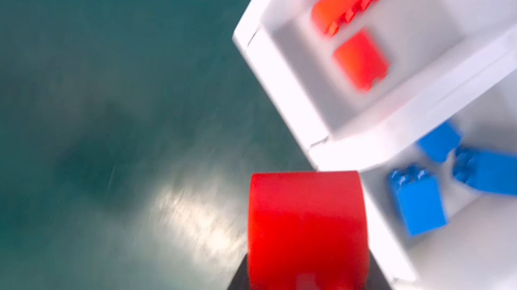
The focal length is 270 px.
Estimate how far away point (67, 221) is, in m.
0.247
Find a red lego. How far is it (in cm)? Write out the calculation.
Location: (307, 227)
Endpoints: (248, 265), (369, 261)
Apparent span = sqrt((369 - 248)^2 + (265 - 261)^2) = 121 px
True span: about 3.2 cm
Distance from the camera = focal length * true span / apparent span = 270 * 3.2 / 121 = 7.1 cm
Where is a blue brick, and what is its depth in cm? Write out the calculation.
Location: (491, 172)
Endpoints: (486, 191), (492, 151)
Apparent span = sqrt((492 - 486)^2 + (191 - 151)^2) = 40 px
True span: about 3.1 cm
Distance from the camera = focal length * true span / apparent span = 270 * 3.1 / 40 = 20.9 cm
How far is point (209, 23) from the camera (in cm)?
24.5
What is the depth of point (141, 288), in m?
0.249
